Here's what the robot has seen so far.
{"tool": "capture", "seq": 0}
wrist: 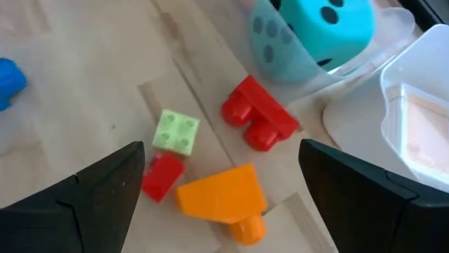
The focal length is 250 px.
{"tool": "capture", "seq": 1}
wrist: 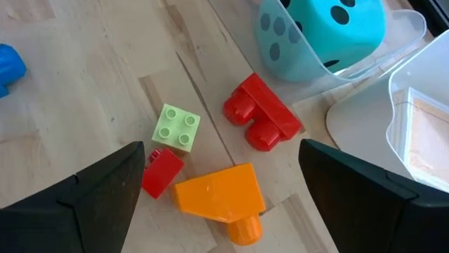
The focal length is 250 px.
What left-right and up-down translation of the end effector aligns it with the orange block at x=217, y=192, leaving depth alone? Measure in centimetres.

Roughly 0.2 centimetres to the left and 6.4 centimetres down.

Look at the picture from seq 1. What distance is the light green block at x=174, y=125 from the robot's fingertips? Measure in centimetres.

My estimate: 9.9 centimetres.

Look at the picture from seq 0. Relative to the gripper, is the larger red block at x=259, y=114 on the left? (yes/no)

No.

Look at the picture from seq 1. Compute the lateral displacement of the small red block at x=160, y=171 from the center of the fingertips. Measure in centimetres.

Should be 4.2 centimetres to the left.

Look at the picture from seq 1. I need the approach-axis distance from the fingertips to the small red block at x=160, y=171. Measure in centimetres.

That'd be 5.5 centimetres.

